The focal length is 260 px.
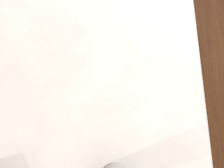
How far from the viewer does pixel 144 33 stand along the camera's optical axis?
0.249 metres

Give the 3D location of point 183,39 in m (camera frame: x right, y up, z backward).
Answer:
(0.068, 0.042, -0.249)

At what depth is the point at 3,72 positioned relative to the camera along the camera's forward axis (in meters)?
0.248

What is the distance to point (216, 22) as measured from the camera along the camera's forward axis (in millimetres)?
1024

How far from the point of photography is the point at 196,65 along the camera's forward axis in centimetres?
24.9

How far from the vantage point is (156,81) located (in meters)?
0.249

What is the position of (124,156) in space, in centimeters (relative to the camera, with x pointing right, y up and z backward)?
(1.3, -7.1, -24.9)

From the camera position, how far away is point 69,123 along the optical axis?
0.249m

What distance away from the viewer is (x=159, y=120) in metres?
0.249

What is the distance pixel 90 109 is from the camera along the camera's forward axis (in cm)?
24.9

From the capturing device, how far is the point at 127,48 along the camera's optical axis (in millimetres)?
249

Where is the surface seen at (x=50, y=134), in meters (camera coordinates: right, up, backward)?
(-0.060, -0.049, -0.249)
